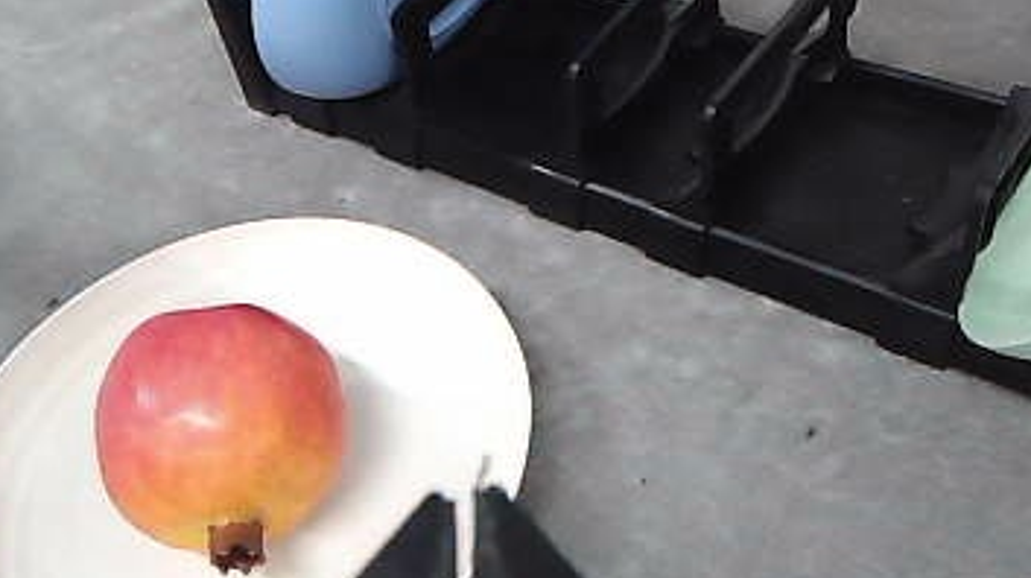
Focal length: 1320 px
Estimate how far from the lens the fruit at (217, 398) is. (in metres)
0.390
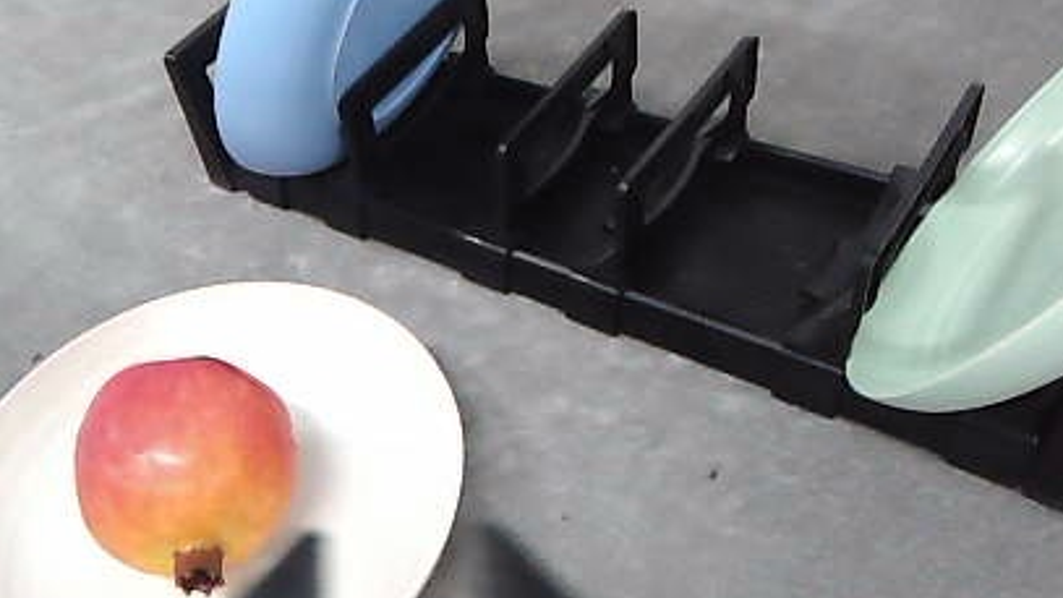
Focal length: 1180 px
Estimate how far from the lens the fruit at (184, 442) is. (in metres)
0.390
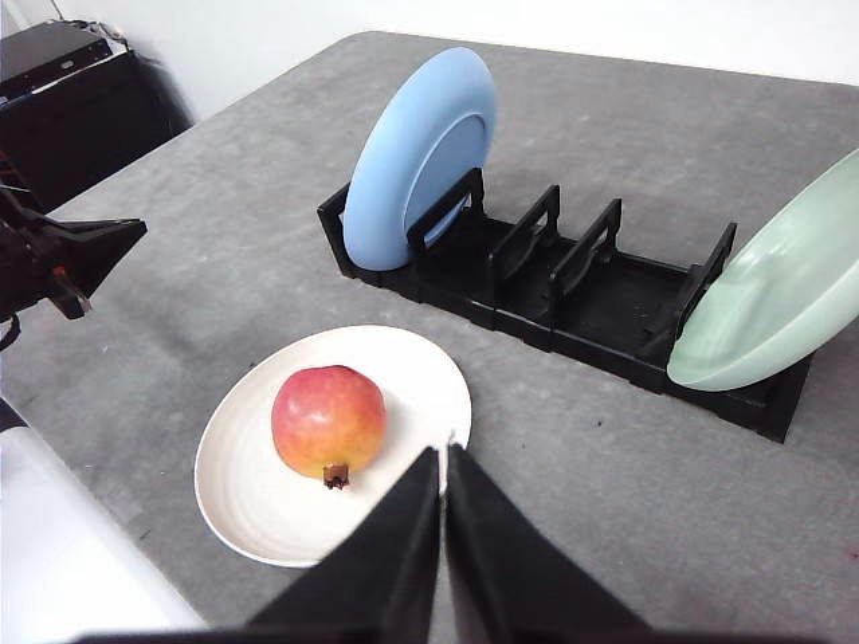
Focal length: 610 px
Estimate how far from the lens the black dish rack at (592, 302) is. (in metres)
0.499
